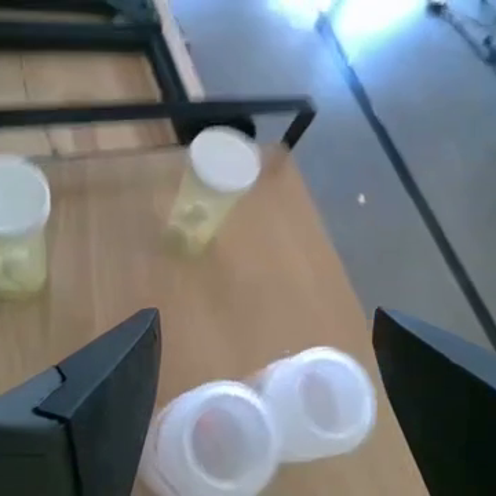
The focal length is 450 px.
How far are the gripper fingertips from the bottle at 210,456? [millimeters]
43
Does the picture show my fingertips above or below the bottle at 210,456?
above
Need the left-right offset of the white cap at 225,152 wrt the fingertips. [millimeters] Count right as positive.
-13
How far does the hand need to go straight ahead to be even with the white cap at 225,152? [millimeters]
68
